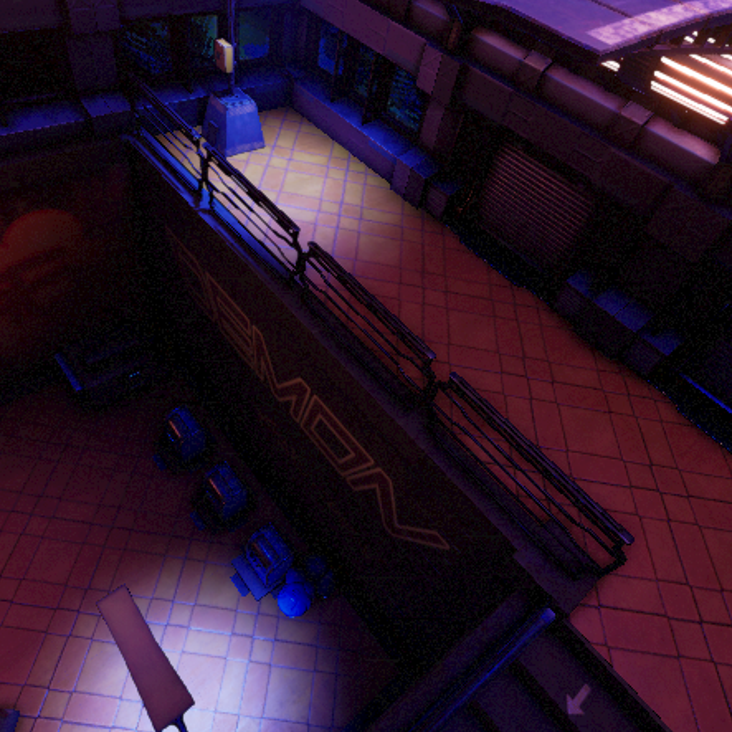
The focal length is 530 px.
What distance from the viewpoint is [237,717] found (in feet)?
32.7

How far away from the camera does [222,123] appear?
1113cm

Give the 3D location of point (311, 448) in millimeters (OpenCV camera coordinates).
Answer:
(-1104, 1613, 10414)

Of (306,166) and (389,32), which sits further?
(306,166)

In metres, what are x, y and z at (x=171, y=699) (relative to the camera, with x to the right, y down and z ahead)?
(-1.90, 3.21, 5.09)

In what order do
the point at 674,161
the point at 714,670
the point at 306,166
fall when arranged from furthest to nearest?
the point at 306,166, the point at 674,161, the point at 714,670

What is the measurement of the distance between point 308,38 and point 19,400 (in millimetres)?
11510

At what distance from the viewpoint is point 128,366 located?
1278 cm

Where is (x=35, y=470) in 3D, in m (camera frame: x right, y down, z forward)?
(-7.75, 2.42, 12.03)

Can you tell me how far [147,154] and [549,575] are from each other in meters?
10.3

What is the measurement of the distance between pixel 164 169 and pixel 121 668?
975 cm

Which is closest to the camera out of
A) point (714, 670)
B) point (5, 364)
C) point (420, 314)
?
point (714, 670)

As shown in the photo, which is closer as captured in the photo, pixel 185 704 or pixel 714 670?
pixel 185 704

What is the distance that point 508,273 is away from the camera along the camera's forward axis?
34.7 ft

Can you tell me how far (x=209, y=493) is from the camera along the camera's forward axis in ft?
38.0

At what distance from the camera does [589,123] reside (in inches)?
333

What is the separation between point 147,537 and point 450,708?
839 centimetres

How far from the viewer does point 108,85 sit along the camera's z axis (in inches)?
412

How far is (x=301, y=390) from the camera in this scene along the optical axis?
960cm

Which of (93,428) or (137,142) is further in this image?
(93,428)

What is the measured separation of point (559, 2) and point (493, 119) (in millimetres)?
5312

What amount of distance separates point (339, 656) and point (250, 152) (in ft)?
36.1

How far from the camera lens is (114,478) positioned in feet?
40.3
